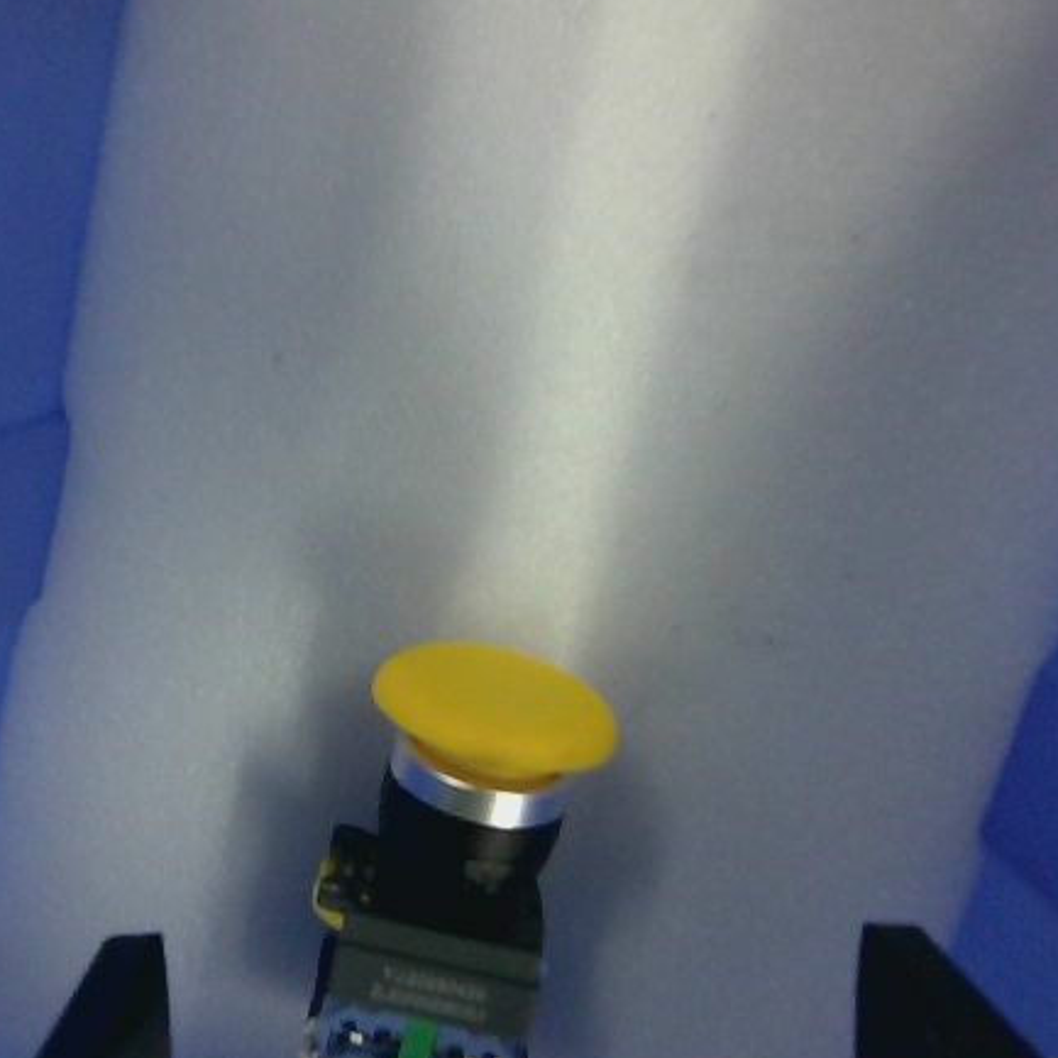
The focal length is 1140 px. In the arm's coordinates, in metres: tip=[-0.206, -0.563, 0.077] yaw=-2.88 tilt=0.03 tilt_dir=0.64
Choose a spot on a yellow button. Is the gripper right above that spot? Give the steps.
Yellow button: at (507, 719)
Where the gripper would land: (500, 884)
Error right in the picture: about 0.002 m
Error up in the picture: about 0.025 m
Picture right, in the arm's axes = (cos(yaw), sin(yaw)) = (cos(-2.88), sin(-2.88)) = (-0.966, -0.259)
Picture up, in the arm's axes = (-sin(yaw), cos(yaw)) = (0.259, -0.966)
Move = error right * picture right + error up * picture up = 0.002 * (-0.966, -0.259) + 0.025 * (0.259, -0.966) = (0.005, -0.025) m
New position = tip + move = (-0.206, -0.563) + (0.005, -0.025) = (-0.201, -0.588) m
Distance to move = sqrt(0.005^2 + (-0.025)^2) = 0.025 m
Lined up (within 0.02 m)? 0.025 >= 0.02, so no
